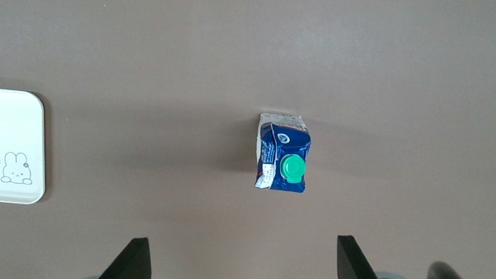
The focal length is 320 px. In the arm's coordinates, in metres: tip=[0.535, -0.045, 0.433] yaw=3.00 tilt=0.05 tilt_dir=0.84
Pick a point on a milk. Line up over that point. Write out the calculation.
Milk: pixel (282, 151)
Going straight down, the gripper lands at: (260, 140)
Offset right in the picture ≈ 0.030 m
Offset up in the picture ≈ -0.011 m
Picture right, in the arm's axes = (cos(yaw), sin(yaw)) = (cos(3.00), sin(3.00)) = (-0.990, 0.141)
Picture up, in the arm's axes = (-sin(yaw), cos(yaw)) = (-0.141, -0.990)
Move = offset right · picture right + offset up · picture up = 0.030 · (-0.990, 0.141) + (-0.011) · (-0.141, -0.990) = (-0.028, 0.015) m
New position = tip + move = (0.535, -0.045) + (-0.028, 0.015) = (0.507, -0.030) m
Length of the move = √((-0.028)² + 0.015²) = 0.032 m
Lined up already (within 0.02 m)? 0.032 ≥ 0.02, so no
